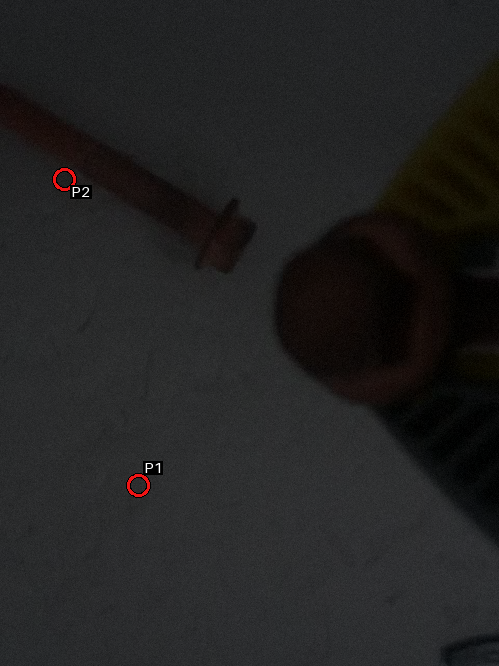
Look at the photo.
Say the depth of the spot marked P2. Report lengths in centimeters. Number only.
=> 26.2
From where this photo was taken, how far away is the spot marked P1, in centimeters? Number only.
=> 25.5
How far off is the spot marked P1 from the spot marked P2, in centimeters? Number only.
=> 17.2
